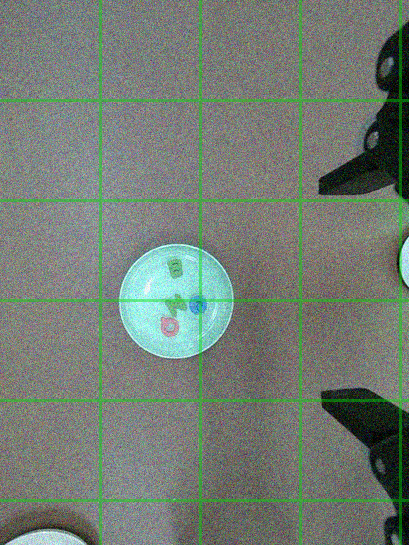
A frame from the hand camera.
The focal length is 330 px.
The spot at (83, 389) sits 56.7 cm from the camera.
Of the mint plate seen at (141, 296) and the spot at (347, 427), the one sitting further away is the mint plate seen at (141, 296).
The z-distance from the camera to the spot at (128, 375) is 58.1 cm.
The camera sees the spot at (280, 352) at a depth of 63.4 cm.
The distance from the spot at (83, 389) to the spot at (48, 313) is 14.4 cm.
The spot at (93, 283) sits 56.5 cm from the camera.
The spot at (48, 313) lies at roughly 55.2 cm from the camera.
